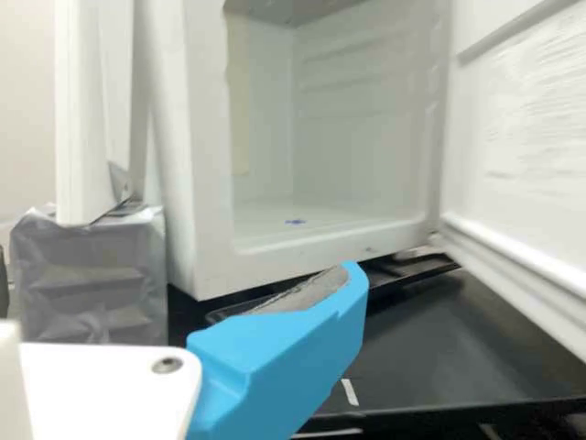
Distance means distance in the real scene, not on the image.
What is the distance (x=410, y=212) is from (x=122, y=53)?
1.173 feet

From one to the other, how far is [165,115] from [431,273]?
1.033 feet

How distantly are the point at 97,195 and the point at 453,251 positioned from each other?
1.175 ft

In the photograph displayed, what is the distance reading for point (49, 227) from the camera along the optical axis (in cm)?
26.4

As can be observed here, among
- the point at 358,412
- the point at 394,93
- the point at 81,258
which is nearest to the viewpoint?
the point at 358,412

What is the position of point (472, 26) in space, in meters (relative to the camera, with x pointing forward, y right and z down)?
(0.383, 0.167, -0.184)

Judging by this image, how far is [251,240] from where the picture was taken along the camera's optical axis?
1.203 feet

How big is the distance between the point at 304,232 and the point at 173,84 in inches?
7.28

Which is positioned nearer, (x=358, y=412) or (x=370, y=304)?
(x=358, y=412)

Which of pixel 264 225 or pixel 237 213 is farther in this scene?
pixel 237 213

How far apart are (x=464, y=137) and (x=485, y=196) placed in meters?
0.078

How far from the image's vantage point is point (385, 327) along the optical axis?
13.93 inches

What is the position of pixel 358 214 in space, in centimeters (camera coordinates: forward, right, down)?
(51.3, 8.0, -0.6)

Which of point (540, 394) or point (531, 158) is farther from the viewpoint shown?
point (531, 158)

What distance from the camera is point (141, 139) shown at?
1.216 ft

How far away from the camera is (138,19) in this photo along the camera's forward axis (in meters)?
0.342

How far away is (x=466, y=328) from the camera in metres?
0.351

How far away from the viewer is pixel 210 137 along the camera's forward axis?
0.993 ft

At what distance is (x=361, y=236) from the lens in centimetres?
42.5

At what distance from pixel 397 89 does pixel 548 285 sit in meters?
0.318

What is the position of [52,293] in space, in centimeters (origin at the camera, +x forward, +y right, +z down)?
(27.1, -16.4, 5.0)

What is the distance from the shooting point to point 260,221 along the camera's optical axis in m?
0.468

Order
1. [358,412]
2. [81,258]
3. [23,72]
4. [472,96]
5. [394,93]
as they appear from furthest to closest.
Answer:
[23,72] > [394,93] > [472,96] > [81,258] > [358,412]
